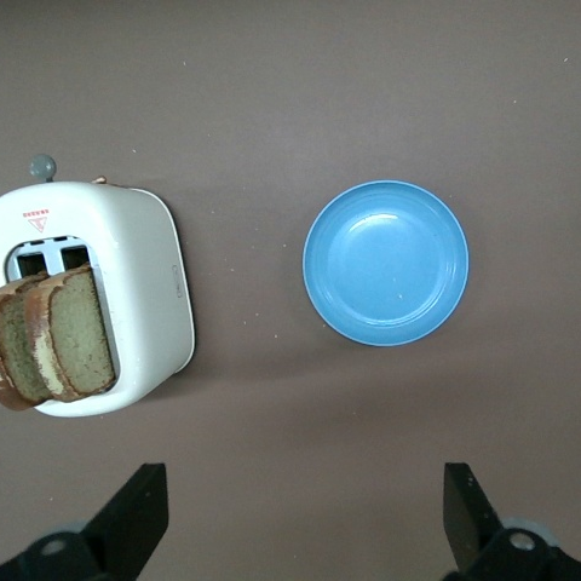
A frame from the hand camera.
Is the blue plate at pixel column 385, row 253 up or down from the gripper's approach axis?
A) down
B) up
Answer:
B) up
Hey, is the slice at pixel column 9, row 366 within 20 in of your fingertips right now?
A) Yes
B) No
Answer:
A) Yes
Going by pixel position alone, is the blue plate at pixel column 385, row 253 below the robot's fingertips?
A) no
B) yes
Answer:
A) no
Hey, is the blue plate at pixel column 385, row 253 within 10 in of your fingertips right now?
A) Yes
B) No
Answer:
B) No
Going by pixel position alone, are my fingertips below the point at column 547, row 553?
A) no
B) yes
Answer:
A) no
